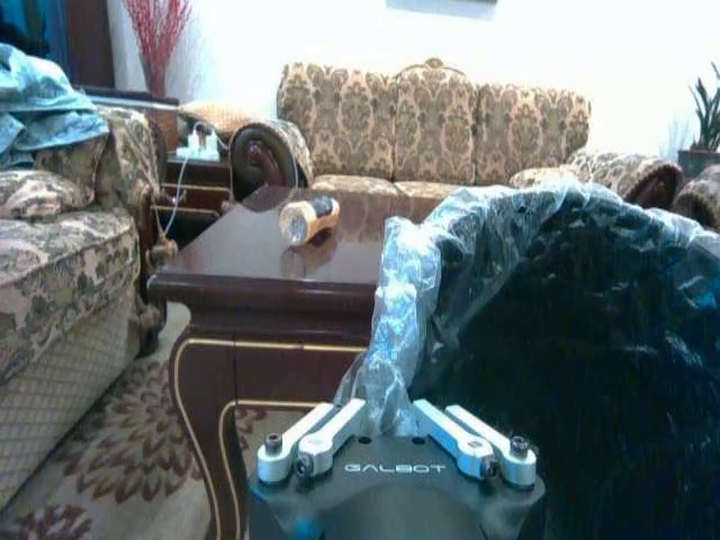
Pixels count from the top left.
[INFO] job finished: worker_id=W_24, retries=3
**Give an estimate of the distance between pixel 564,245 and the bin at 585,338.**
0.05 m

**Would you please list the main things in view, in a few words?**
Gripper, plastic-lined bin, table, flashlight-like object, sofas, rug, plants

**From the camera's point of view, which is nearer: the bin at 585,338 or pixel 11,125?**
the bin at 585,338

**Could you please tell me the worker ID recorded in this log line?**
W_24

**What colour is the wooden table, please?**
The table is dark reddish brown.

**I'd like to know how much farther pixel 693,93 is than pixel 519,358 from where the camera is.**
2.45 m

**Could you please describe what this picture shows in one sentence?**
A robot gripper is in front of a dark bin lined with clear plastic, in a living room with patterned sofas and a dark wooden table.

